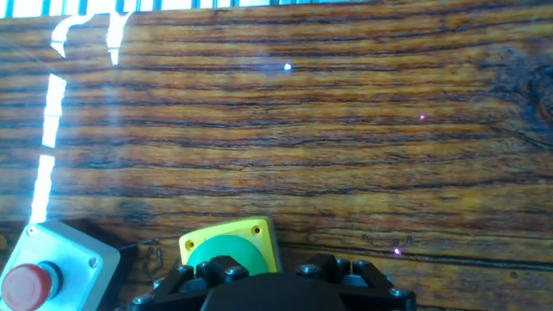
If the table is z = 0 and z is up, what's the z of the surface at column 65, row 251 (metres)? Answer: 0.067 metres
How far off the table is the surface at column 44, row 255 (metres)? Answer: 0.068 metres
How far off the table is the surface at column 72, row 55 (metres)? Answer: 0.000 metres
